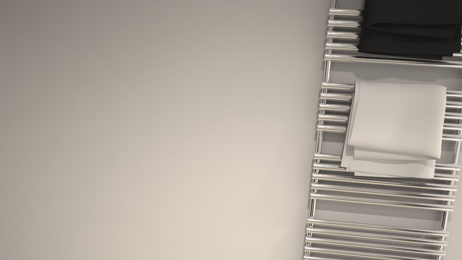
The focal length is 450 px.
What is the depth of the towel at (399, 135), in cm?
143.8
